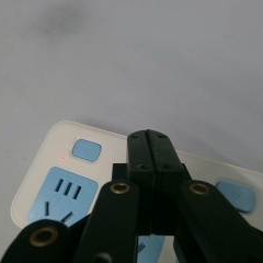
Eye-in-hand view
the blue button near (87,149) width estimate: 1.1 cm
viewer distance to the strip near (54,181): 13.8 cm
